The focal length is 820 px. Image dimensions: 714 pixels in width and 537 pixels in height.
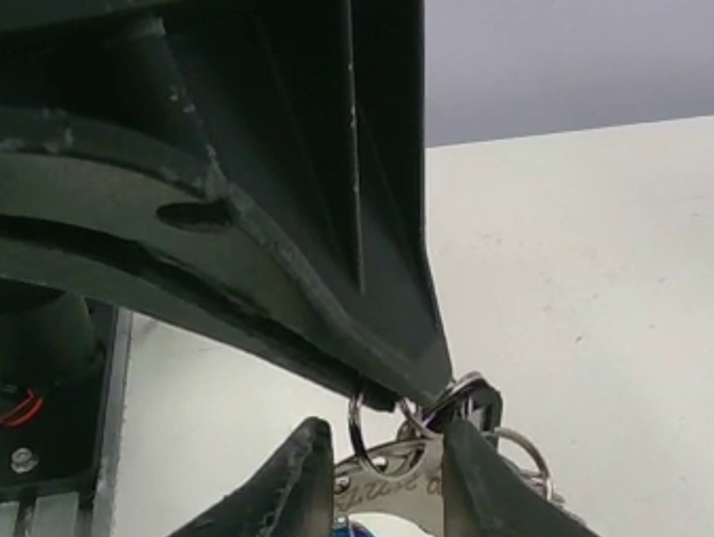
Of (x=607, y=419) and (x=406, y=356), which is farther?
(x=607, y=419)

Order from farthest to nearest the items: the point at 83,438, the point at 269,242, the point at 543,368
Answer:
the point at 543,368, the point at 83,438, the point at 269,242

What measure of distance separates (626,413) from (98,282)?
0.376m

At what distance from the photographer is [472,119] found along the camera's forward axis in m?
0.786

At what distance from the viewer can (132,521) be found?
0.397 metres

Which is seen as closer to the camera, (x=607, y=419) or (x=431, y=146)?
(x=607, y=419)

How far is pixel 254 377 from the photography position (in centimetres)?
48.2

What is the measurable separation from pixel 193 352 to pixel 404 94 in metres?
0.388

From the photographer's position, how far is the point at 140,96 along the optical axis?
0.088 m

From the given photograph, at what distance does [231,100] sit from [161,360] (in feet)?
1.341

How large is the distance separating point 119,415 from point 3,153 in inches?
16.66

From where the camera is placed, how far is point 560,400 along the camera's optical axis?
448 millimetres

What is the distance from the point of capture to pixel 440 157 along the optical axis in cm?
71.3

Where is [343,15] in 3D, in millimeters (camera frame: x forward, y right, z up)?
(120, -2, 36)

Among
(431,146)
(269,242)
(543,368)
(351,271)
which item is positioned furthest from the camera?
(431,146)

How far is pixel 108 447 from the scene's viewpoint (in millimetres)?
446

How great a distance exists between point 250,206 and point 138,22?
24mm

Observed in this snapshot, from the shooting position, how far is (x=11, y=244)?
0.322ft

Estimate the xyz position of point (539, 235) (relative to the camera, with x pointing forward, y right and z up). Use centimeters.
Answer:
(59.5, 13.3, 2.3)

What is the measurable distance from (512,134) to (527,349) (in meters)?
0.363

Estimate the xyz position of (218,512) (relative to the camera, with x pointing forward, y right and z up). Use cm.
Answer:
(9.8, -1.7, -2.9)

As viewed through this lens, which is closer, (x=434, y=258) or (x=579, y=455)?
(x=579, y=455)

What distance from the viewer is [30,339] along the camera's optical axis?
45.4cm
